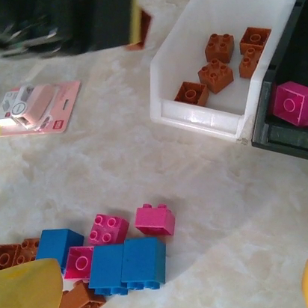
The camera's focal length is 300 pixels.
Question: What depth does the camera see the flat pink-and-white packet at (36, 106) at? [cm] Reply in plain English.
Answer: Looking through the camera, the flat pink-and-white packet at (36, 106) is about 44.0 centimeters away.

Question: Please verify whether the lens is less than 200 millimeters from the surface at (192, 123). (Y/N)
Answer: N

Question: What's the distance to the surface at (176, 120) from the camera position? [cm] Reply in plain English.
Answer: The estimated depth of the surface at (176, 120) from the camera is 33.0 centimeters.

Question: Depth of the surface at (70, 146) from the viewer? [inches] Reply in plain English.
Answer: In this image, the depth of the surface at (70, 146) is roughly 16.1 inches.

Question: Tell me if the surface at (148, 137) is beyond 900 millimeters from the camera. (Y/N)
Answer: N

